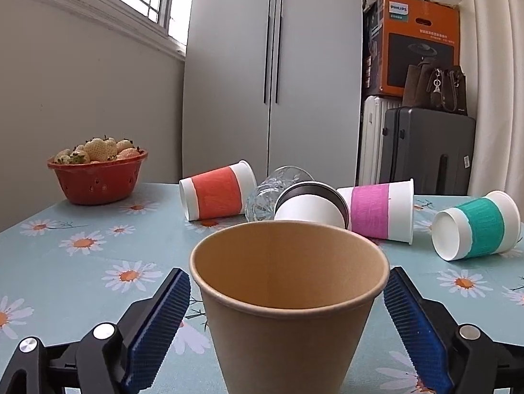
With sorted(objs, key=lambda o: o.x), would the orange box @ column 413, row 28 appear after or before a detection at the image's centre column?
1. after 2. before
1
Is the orange box @ column 413, row 28 most distant from the right or left edge of the photo?
1. left 2. right
1
